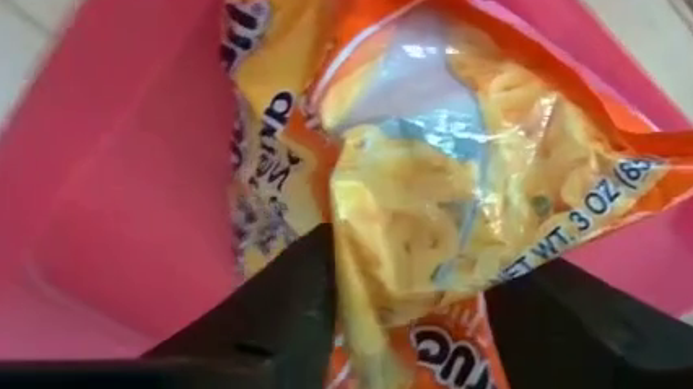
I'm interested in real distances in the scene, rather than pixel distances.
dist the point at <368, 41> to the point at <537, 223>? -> Roughly 42mm
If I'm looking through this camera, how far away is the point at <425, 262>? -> Roughly 84mm
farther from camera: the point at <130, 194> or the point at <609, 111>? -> The point at <130, 194>
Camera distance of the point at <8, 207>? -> Roughly 179mm
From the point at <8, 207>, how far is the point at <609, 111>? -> Roughly 182mm
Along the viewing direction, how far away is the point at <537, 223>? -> Roughly 81mm
